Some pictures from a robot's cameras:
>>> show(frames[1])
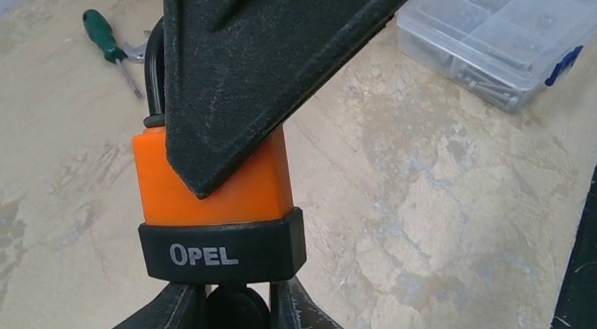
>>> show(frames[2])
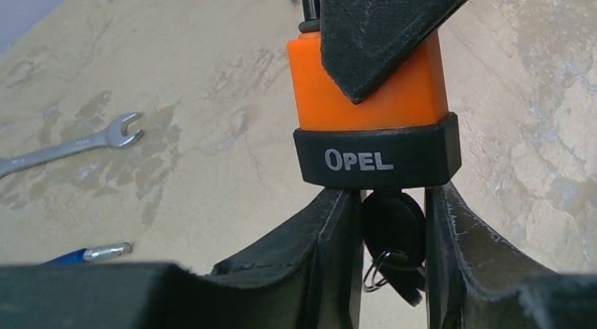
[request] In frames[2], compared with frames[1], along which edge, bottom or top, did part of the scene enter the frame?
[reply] bottom
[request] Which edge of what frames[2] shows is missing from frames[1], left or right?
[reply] left
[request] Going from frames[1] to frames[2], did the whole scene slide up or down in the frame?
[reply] up
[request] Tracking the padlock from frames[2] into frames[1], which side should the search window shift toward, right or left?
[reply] left
